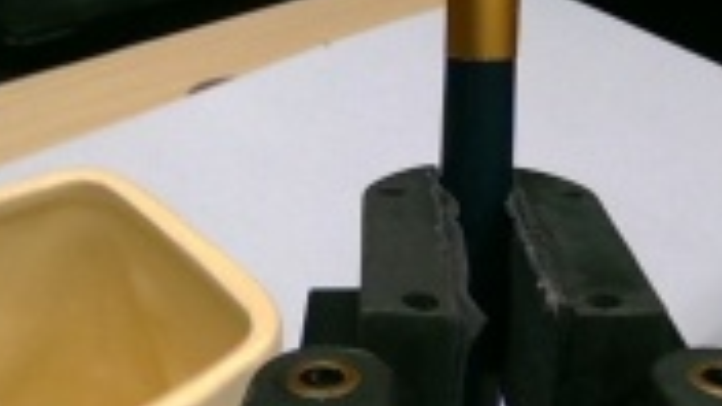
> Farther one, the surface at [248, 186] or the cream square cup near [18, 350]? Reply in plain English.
The surface at [248, 186] is farther.
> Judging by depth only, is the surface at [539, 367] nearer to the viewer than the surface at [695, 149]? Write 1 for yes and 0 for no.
1
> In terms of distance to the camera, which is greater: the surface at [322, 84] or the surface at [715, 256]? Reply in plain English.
That would be the surface at [322, 84].
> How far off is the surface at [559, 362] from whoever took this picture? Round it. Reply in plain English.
The camera is 8 centimeters from the surface at [559, 362].
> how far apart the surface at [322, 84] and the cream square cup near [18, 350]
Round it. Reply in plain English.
28 centimeters or so.
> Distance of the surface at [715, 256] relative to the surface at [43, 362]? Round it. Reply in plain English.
Estimated: 29 centimeters.
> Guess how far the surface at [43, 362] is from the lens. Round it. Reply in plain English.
Its depth is about 24 centimeters.
